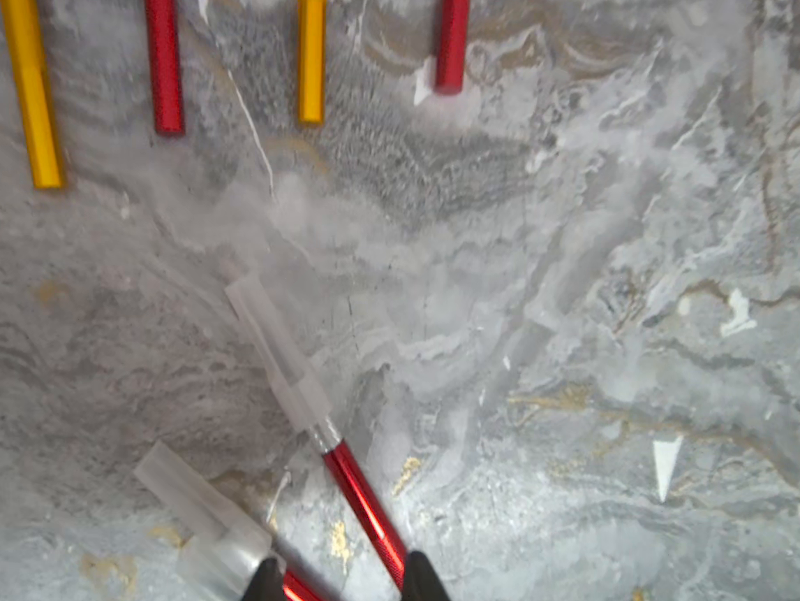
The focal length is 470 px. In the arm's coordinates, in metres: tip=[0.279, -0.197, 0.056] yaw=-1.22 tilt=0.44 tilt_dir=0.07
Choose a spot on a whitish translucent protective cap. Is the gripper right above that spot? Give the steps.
Whitish translucent protective cap: pixel (292, 378)
Where the gripper would land: (325, 489)
Gap right in the image ~ -0.009 m
Gap up in the image ~ 0.030 m
Image right, in the arm's axes = (cos(yaw), sin(yaw)) = (cos(-1.22), sin(-1.22)) = (0.344, -0.939)
Image up, in the arm's axes = (-sin(yaw), cos(yaw)) = (0.939, 0.344)
Move = gap right * image right + gap up * image up = -0.009 * (0.344, -0.939) + 0.030 * (0.939, 0.344) = (0.025, 0.019) m
New position = tip + move = (0.279, -0.197) + (0.025, 0.019) = (0.304, -0.178) m
Distance to move = sqrt(0.025**2 + 0.019**2) = 0.031 m
Lined up (within 0.02 m)? 0.031 >= 0.02, so no
